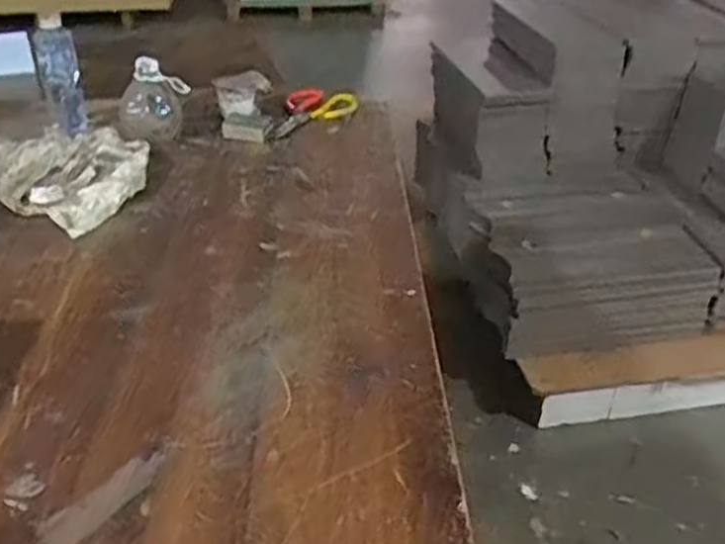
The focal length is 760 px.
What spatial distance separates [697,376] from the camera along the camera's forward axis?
65.81 inches

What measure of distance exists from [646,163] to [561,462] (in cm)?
89.9

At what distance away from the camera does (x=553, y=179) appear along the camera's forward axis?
1.983m

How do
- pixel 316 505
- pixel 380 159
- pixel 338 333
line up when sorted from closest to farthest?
pixel 316 505 → pixel 338 333 → pixel 380 159

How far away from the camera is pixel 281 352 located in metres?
0.757

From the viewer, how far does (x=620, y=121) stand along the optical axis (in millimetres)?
1839

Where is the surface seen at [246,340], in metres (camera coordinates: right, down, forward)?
(-0.116, 0.069, 0.759)

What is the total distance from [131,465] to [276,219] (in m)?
0.433

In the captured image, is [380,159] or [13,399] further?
[380,159]

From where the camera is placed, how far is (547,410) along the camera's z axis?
172.0 cm

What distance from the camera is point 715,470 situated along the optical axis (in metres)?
1.599

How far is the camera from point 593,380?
5.530 feet

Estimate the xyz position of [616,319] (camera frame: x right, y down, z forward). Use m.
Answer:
(0.551, 0.104, 1.670)

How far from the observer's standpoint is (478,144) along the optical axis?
198.6 centimetres

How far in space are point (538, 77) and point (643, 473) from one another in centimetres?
106.1

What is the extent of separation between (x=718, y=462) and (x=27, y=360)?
1.421 metres

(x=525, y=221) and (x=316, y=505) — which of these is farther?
(x=525, y=221)

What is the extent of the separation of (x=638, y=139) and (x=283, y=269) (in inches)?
55.18

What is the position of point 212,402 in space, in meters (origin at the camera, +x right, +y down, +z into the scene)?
(-0.137, 0.118, 0.691)

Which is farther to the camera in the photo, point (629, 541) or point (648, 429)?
point (648, 429)

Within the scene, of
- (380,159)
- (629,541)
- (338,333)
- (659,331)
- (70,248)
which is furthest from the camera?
(659,331)

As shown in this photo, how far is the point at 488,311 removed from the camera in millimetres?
1792

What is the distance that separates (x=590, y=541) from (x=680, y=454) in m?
0.298
